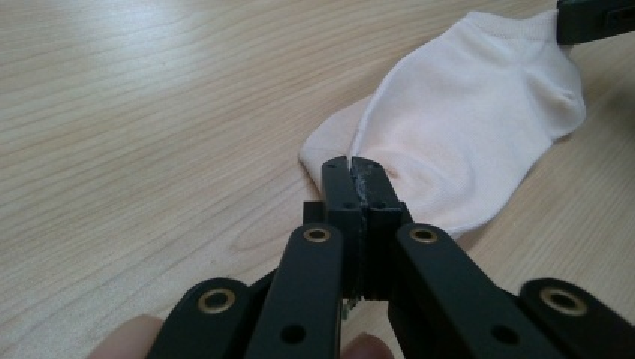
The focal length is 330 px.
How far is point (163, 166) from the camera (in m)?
0.131
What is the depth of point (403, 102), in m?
0.171
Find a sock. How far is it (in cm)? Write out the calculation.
Position in the image: (472, 106)
Edges: (403, 58), (511, 192)
Size in pixels = sqrt((511 - 403)^2 + (192 - 58)^2) = 172 px
Actual size: about 9.2 cm
Distance from the camera = focal length * actual size / size in pixels = 330 * 9.2 / 172 = 17.7 cm
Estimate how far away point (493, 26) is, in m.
0.204
